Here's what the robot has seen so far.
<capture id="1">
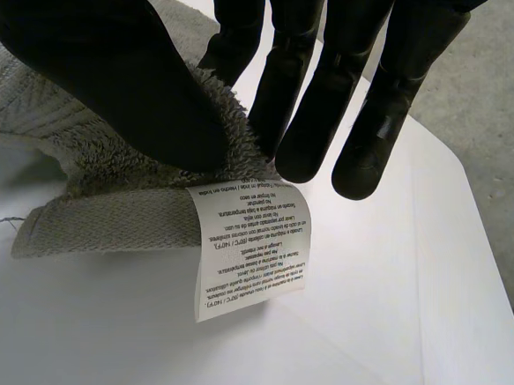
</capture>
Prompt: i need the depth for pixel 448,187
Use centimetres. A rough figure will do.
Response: Approximately 46 cm.

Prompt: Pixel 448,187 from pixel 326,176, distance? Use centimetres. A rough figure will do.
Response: Approximately 27 cm.

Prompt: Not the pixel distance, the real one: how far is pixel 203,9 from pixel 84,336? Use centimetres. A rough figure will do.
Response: Approximately 37 cm.

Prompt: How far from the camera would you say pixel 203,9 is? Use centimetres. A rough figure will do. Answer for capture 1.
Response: Approximately 38 cm.

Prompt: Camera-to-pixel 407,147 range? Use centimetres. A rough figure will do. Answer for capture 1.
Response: Approximately 46 cm.

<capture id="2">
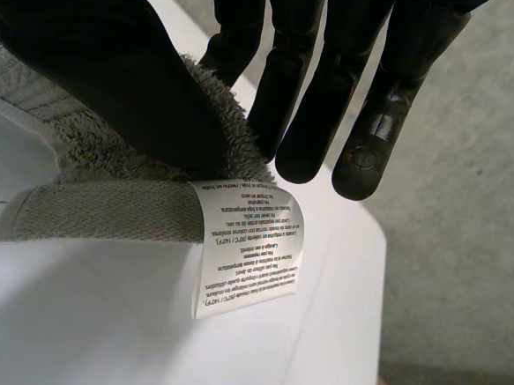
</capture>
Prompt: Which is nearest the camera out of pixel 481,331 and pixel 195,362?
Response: Pixel 195,362.

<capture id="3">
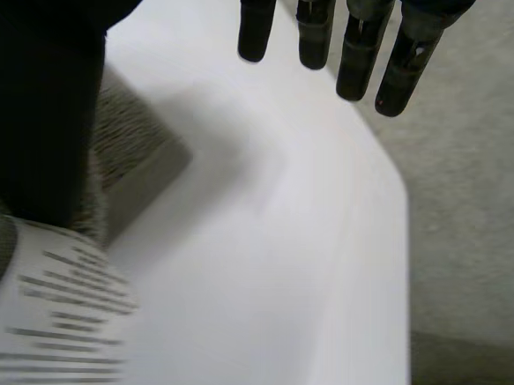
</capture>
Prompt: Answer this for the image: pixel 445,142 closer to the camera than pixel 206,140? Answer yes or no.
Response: No.

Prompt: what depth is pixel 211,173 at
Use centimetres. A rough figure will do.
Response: Approximately 22 cm.

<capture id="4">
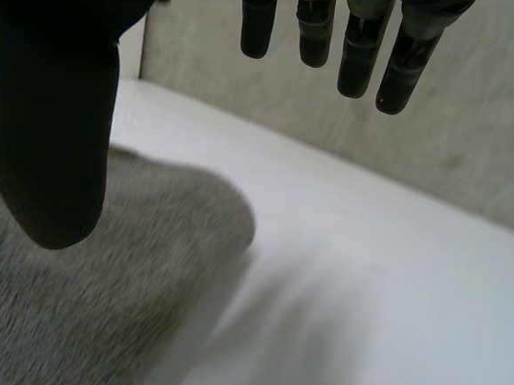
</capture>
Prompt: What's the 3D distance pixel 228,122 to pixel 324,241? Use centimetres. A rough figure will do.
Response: Approximately 43 cm.

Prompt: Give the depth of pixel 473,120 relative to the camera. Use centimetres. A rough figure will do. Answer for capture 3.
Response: Approximately 52 cm.

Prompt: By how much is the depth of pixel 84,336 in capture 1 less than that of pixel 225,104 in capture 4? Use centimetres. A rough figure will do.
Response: 70 cm.

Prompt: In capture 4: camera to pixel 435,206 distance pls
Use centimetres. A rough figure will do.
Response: Approximately 57 cm.

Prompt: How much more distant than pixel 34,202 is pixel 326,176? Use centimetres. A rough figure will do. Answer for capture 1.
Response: Approximately 14 cm.

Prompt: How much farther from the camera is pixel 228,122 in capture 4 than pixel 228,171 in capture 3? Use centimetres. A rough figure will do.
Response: 49 cm.

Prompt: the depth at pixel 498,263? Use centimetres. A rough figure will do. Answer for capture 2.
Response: Approximately 70 cm.

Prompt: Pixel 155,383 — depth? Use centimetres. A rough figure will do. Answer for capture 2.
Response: Approximately 24 cm.

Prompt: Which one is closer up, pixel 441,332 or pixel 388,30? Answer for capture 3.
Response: Pixel 388,30.

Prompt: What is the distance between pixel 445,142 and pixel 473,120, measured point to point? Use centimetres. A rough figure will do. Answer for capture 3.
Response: Approximately 5 cm.

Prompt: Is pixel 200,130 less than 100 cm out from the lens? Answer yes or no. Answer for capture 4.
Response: Yes.

